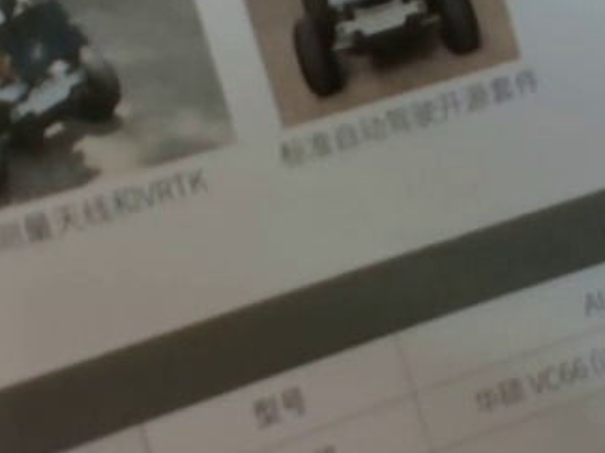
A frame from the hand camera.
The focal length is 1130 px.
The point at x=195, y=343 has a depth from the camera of 11.3 cm.
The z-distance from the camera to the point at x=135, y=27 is 11.6 cm.
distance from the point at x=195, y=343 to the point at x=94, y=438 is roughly 1.4 cm
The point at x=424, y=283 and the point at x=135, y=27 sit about 4.0 cm from each other.
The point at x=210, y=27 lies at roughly 11.8 cm from the camera.
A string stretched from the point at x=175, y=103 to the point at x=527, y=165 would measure 3.9 cm.
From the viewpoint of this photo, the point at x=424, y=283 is 11.9 cm away.
